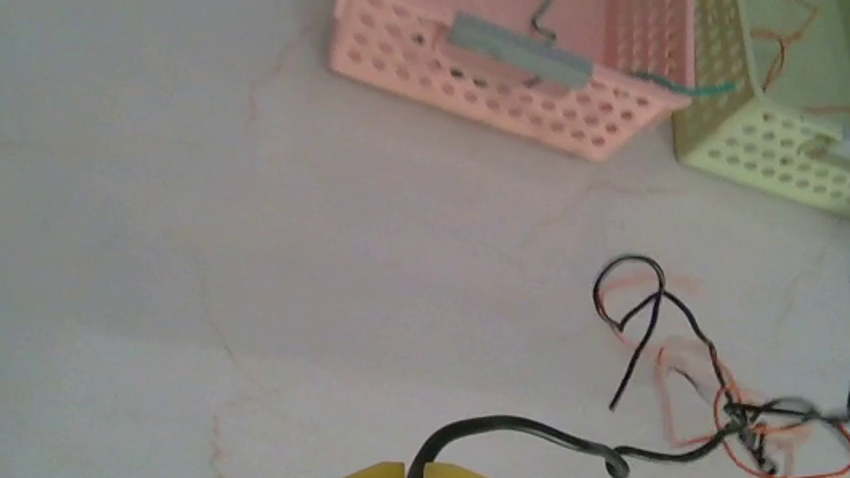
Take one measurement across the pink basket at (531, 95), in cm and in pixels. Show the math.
Physical size ~ 21.6 cm
Opposite edges: (332, 20), (692, 20)
Size in pixels = 692 - 332 = 360 px
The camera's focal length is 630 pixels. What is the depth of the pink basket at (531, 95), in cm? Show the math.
Distance from the camera = focal length * physical size / size in pixels = 630 * 21.6 / 360 = 37.8 cm
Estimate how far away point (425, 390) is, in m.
0.324
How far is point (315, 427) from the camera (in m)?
0.302
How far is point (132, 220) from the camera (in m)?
0.316
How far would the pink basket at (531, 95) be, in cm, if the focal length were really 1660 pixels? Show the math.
Distance from the camera = focal length * physical size / size in pixels = 1660 * 21.6 / 360 = 99.6 cm
